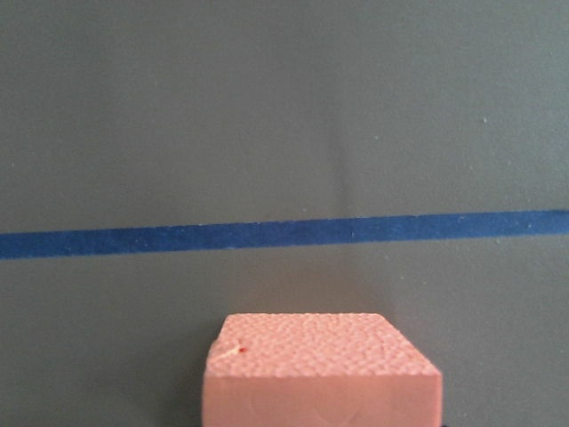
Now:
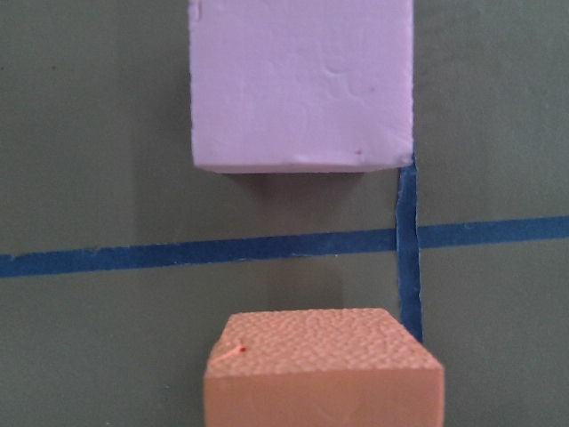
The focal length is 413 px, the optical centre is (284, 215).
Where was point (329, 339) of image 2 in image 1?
moved
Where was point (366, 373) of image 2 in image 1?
moved
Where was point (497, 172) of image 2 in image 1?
out of view
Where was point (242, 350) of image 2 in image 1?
moved
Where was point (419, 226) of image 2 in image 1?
out of view
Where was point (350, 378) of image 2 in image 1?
moved
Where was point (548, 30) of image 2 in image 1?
out of view
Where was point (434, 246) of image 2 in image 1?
out of view
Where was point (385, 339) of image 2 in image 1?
moved
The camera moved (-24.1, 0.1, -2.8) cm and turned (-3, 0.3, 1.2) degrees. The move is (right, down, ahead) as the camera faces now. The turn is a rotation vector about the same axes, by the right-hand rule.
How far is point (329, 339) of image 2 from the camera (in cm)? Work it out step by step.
Same point in image 1: it moved, so can't triangulate
Estimated depth ~ 12.4 cm
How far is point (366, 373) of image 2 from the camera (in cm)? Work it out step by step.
Same point in image 1: it moved, so can't triangulate
Estimated depth ~ 10.3 cm
